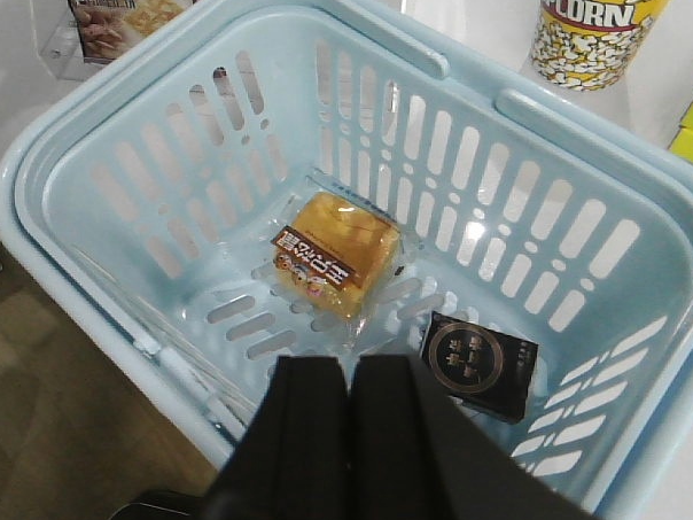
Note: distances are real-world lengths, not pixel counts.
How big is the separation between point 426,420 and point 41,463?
1240 millimetres

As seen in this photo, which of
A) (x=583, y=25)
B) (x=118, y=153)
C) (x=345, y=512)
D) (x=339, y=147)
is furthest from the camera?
(x=583, y=25)

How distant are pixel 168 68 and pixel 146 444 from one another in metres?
0.96

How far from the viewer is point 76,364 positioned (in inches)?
47.10

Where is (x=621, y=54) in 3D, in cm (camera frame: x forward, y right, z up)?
(48.4, 23.4, 17.5)

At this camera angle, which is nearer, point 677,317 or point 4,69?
point 677,317

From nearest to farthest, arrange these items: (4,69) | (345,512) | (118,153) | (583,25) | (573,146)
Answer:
(345,512) → (573,146) → (118,153) → (583,25) → (4,69)

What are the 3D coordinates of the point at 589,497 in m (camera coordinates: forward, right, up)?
(0.200, 0.084, -0.082)

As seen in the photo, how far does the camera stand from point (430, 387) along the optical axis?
0.315ft

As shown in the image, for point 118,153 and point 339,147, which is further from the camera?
point 339,147

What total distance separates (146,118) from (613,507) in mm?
292

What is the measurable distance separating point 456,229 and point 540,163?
0.336 feet

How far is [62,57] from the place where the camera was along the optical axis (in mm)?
567

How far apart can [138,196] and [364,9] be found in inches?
6.95

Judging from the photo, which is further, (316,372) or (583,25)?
(583,25)

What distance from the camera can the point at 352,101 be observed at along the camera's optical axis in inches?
14.64

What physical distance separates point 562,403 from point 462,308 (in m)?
0.11

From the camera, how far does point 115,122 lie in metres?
0.31

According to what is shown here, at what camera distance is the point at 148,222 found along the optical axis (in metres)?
0.37

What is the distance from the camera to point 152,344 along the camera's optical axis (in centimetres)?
23.2

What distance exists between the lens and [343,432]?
0.288 feet

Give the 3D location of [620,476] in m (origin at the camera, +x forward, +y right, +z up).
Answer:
(0.202, 0.095, -0.075)

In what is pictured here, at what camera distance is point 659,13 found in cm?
45.5
